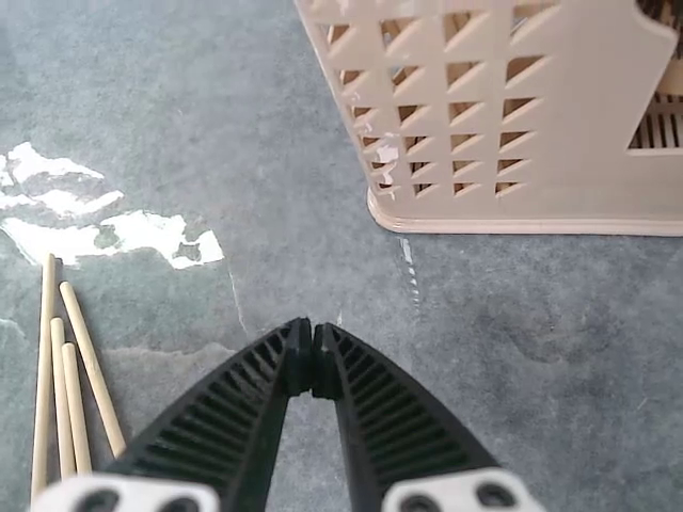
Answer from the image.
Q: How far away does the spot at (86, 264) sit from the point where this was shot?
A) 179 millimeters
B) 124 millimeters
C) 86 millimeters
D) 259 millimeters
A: D
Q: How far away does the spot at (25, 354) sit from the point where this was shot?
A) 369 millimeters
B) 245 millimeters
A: B
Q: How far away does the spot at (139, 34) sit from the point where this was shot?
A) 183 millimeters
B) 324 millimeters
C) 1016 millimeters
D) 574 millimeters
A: B
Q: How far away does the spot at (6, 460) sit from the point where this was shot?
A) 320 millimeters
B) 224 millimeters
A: B
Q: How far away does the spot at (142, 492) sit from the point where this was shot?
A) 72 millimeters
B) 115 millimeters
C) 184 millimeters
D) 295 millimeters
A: A
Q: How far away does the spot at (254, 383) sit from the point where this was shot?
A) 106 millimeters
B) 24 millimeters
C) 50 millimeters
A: A
